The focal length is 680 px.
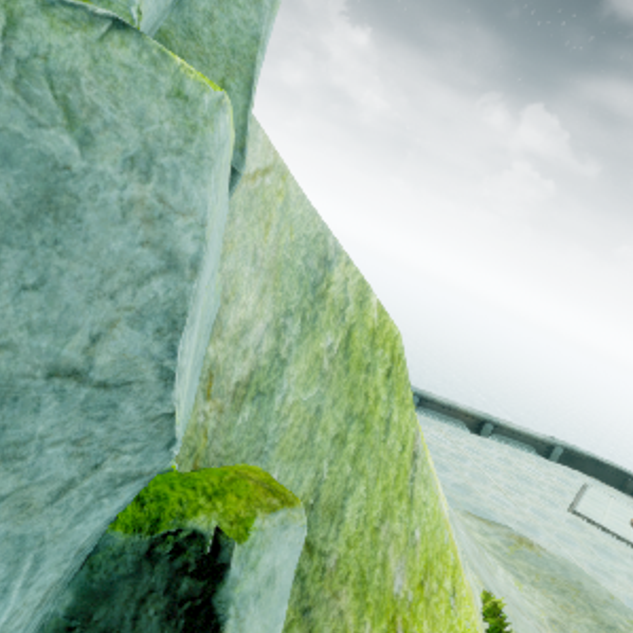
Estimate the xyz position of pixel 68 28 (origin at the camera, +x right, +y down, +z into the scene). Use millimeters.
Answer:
(-688, -788, 1918)

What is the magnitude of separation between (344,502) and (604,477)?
28.1 metres

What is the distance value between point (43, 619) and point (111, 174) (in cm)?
191

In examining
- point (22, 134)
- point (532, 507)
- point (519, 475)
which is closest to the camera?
point (22, 134)

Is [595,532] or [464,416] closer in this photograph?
[595,532]

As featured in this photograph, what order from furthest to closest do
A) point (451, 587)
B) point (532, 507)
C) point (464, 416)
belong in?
point (464, 416) → point (532, 507) → point (451, 587)

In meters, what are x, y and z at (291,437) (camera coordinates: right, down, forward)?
(-0.19, 0.92, 4.98)

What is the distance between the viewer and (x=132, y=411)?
2439 millimetres

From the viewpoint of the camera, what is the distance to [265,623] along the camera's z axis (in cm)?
315

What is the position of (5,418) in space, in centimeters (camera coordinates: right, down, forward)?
(-98, 33, 208)

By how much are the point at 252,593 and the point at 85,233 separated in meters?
1.84

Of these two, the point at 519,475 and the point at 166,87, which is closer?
the point at 166,87

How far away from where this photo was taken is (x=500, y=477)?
75.8ft

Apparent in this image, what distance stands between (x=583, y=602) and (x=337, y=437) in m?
11.7

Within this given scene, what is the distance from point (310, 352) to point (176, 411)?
256 centimetres

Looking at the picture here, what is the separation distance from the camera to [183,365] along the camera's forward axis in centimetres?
255

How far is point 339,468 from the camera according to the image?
17.0 ft

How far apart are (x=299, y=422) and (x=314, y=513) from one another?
70 cm

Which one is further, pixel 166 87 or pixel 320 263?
pixel 320 263

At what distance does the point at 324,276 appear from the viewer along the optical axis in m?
5.26

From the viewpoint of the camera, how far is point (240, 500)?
121 inches

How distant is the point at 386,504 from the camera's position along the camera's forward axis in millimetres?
5566

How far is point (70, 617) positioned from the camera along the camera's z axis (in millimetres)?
2768
